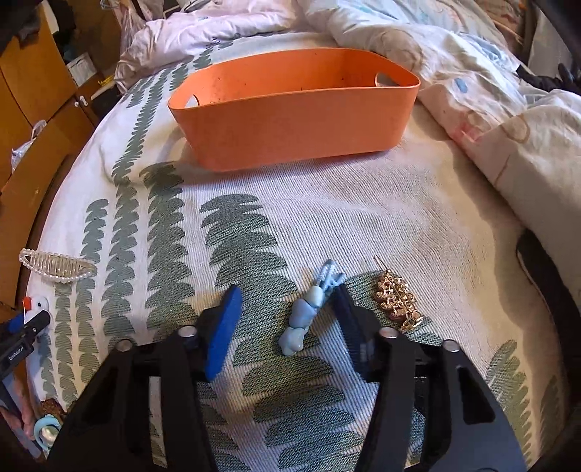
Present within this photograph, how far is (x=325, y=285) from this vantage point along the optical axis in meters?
0.119

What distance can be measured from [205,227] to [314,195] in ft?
0.270

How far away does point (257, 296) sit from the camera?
119 mm

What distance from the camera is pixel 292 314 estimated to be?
109 millimetres

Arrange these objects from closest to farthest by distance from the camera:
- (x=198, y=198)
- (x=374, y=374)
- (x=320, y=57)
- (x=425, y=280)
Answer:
(x=374, y=374)
(x=425, y=280)
(x=198, y=198)
(x=320, y=57)

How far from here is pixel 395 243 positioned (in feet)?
0.437

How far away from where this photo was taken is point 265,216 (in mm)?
149

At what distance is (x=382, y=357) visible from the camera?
0.066 m

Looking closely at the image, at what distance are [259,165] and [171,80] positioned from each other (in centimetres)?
47.1

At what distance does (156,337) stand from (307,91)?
0.587 feet

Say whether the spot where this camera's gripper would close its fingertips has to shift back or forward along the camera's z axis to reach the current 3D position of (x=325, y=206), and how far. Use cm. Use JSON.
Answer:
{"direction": "forward", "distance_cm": 2.2}

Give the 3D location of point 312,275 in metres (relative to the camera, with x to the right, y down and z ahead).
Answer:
(0.014, 0.024, 0.126)

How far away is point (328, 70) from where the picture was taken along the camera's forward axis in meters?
0.208

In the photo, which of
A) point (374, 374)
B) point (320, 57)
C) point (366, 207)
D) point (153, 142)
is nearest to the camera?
point (374, 374)

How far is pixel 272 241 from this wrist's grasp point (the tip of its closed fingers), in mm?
34

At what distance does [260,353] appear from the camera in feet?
0.336

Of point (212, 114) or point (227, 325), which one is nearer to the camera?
point (227, 325)

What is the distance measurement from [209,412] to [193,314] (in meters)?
0.060

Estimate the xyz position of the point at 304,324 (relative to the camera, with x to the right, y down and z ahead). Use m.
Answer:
(0.008, 0.046, 0.106)

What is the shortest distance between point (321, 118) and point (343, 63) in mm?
147

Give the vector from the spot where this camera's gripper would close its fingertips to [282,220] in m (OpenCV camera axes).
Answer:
(-0.004, -0.045, 0.017)

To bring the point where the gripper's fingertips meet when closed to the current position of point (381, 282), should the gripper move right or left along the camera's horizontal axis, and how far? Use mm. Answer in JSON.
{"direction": "right", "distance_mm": 53}

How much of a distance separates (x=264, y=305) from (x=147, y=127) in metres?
0.351

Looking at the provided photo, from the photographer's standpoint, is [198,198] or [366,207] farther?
[198,198]

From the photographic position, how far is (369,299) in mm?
116

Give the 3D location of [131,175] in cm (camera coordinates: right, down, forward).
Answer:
(-16.9, -6.3, 19.8)
